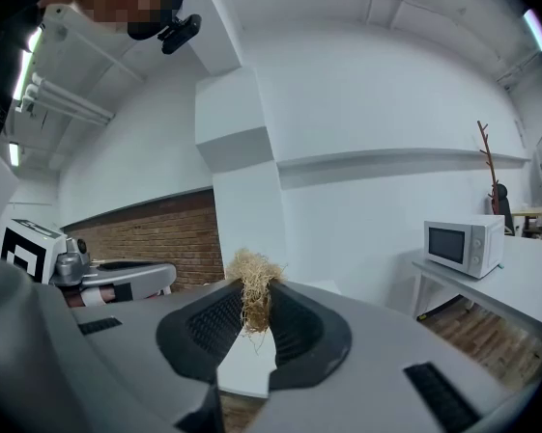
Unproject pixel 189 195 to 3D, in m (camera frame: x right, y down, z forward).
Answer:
(-0.625, -0.159, 1.019)

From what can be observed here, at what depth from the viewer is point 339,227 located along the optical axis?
2.867 feet

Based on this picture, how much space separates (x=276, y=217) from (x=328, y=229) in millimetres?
354

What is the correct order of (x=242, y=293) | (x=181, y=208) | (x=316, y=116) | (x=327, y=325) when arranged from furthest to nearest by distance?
(x=181, y=208), (x=316, y=116), (x=242, y=293), (x=327, y=325)

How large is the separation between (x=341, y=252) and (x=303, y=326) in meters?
0.931

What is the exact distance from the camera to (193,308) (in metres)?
0.061

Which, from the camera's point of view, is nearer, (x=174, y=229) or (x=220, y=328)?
(x=220, y=328)

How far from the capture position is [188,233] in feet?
3.416

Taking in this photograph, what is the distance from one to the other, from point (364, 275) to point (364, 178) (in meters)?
0.628

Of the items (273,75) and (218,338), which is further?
(273,75)

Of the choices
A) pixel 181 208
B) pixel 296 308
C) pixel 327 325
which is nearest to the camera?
pixel 327 325

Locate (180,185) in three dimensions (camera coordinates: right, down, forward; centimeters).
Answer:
(-63.5, -21.2, 89.7)

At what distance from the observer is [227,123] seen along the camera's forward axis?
2.058 feet

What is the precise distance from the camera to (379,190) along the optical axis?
82.4 cm

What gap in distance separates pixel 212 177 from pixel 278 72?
858 millimetres

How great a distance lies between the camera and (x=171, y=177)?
900 mm

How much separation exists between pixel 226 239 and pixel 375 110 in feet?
3.940

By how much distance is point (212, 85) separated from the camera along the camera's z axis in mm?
624

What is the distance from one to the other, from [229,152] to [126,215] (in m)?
1.391

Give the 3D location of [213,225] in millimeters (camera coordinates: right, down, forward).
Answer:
(-422, 68, 1018)

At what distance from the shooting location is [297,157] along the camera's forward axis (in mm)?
755

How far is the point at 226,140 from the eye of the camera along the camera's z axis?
0.650 metres

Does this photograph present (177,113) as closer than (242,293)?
No
